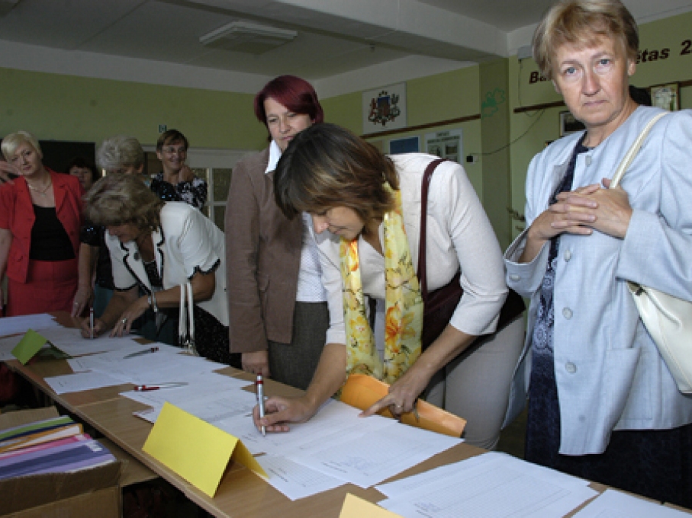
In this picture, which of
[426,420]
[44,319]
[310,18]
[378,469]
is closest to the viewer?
[378,469]

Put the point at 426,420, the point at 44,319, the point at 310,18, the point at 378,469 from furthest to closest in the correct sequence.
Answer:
the point at 310,18 → the point at 44,319 → the point at 426,420 → the point at 378,469

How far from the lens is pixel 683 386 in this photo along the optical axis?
106 cm

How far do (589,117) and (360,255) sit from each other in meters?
0.63

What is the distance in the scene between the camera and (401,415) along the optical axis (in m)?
1.39

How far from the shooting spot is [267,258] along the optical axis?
2072 millimetres

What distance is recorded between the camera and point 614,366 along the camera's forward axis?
1.11m

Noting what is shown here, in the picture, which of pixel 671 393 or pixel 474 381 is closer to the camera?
pixel 671 393

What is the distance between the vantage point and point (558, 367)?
1186 millimetres

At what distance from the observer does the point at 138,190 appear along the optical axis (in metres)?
2.46

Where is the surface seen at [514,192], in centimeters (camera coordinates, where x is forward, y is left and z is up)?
(638, -178, 70)

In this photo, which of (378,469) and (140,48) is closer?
(378,469)

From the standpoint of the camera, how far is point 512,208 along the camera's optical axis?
6.36 m

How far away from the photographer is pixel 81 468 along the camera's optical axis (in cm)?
110

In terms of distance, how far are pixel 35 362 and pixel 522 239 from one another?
1.78 meters

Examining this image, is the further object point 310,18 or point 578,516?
point 310,18

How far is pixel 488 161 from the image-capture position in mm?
6472

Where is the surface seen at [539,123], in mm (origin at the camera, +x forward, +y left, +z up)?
(6047, -1940, 1355)

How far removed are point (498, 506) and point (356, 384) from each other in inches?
23.7

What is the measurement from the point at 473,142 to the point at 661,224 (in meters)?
5.76

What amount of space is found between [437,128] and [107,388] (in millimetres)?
5789

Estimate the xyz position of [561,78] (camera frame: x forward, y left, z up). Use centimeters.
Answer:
(122, -44, 37)

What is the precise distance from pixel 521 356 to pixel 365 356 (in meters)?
0.38
